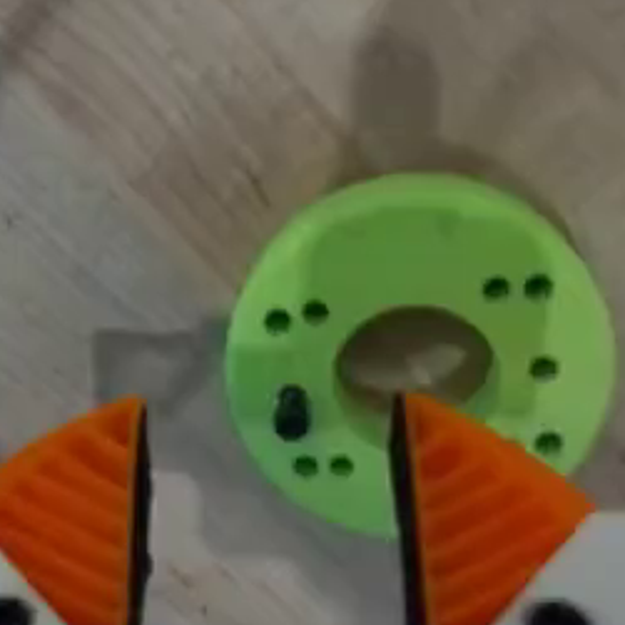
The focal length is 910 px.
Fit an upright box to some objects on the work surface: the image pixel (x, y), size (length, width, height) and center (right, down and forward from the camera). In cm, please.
1. green plastic ring: [469, 250]; [8.5, 8.0, 2.3]; [2.2, 0.8, 21.5] cm

